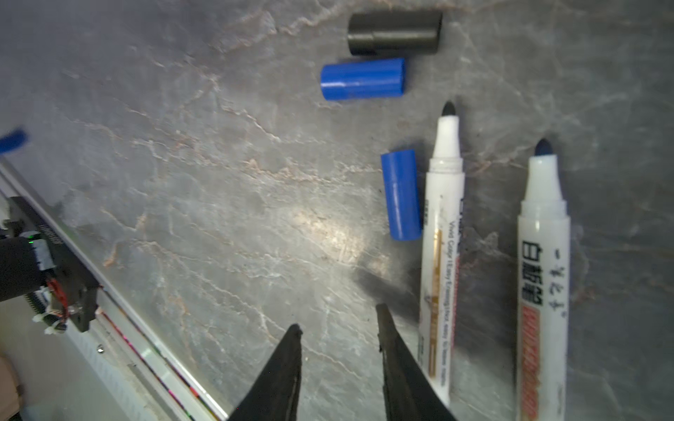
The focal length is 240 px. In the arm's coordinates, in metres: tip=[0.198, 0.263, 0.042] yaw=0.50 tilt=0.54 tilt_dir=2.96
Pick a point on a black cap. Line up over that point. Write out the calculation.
Black cap: pixel (382, 32)
Going straight down, the gripper lands at: (363, 300)
Offset right in the image ≈ 0.011 m
Offset up in the image ≈ 0.110 m
Image right, in the arm's axes = (cos(yaw), sin(yaw)) = (cos(0.50), sin(0.50)) = (0.878, 0.479)
Image up, in the arm's axes = (-sin(yaw), cos(yaw)) = (-0.479, 0.878)
Move = offset right * image right + offset up * image up = 0.011 * (0.878, 0.479) + 0.110 * (-0.479, 0.878) = (-0.043, 0.102) m
New position = tip + move = (0.198, 0.263) + (-0.043, 0.102) = (0.155, 0.365) m
Distance to move = sqrt((-0.043)^2 + 0.102^2) = 0.111 m
Lined up to begin with (within 0.02 m)? 0.111 >= 0.02, so no
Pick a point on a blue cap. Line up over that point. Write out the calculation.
Blue cap: pixel (368, 79)
Going straight down, the gripper lands at: (363, 300)
Offset right in the image ≈ 0.005 m
Offset up in the image ≈ 0.095 m
Image right, in the arm's axes = (cos(yaw), sin(yaw)) = (cos(0.50), sin(0.50)) = (0.878, 0.479)
Image up, in the arm's axes = (-sin(yaw), cos(yaw)) = (-0.479, 0.878)
Move = offset right * image right + offset up * image up = 0.005 * (0.878, 0.479) + 0.095 * (-0.479, 0.878) = (-0.041, 0.086) m
New position = tip + move = (0.198, 0.263) + (-0.041, 0.086) = (0.157, 0.349) m
Distance to move = sqrt((-0.041)^2 + 0.086^2) = 0.095 m
Lined up to begin with (within 0.02 m)? 0.095 >= 0.02, so no
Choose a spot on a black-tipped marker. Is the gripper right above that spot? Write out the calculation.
Black-tipped marker: pixel (544, 148)
Going straight down, the gripper lands at: (363, 300)
Offset right in the image ≈ 0.066 m
Offset up in the image ≈ 0.069 m
Image right, in the arm's axes = (cos(yaw), sin(yaw)) = (cos(0.50), sin(0.50)) = (0.878, 0.479)
Image up, in the arm's axes = (-sin(yaw), cos(yaw)) = (-0.479, 0.878)
Move = offset right * image right + offset up * image up = 0.066 * (0.878, 0.479) + 0.069 * (-0.479, 0.878) = (0.025, 0.092) m
New position = tip + move = (0.198, 0.263) + (0.025, 0.092) = (0.223, 0.355) m
Distance to move = sqrt(0.025^2 + 0.092^2) = 0.095 m
Lined up (within 0.02 m)? 0.095 >= 0.02, so no
